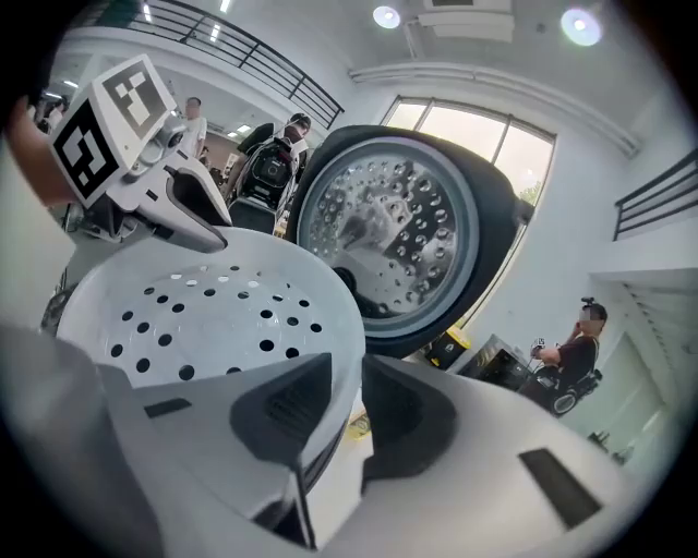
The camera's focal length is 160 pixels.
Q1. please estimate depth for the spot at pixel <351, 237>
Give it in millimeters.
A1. About 201 millimeters.

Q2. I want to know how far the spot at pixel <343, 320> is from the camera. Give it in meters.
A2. About 0.143 meters.

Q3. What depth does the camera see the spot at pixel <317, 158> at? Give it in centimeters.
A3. About 19.5 centimeters.

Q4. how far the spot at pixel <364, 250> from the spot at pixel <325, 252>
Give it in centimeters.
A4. About 6.1 centimeters.

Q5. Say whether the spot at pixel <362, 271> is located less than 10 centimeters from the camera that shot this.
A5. No.

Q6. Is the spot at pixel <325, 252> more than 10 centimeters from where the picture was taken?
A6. Yes.

